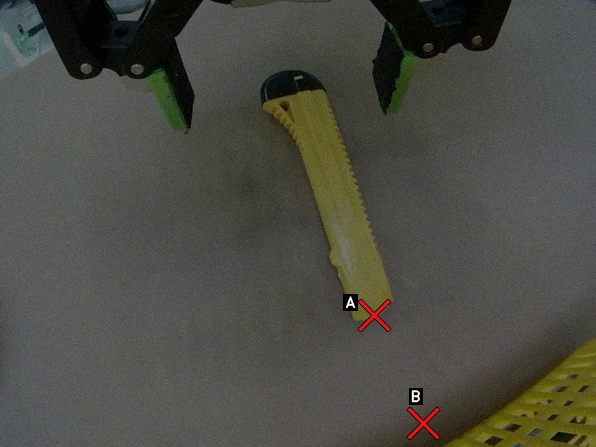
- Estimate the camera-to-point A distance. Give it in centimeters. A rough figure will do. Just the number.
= 16
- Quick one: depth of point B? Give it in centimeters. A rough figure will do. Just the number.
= 14
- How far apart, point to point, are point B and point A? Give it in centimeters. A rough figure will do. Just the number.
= 7
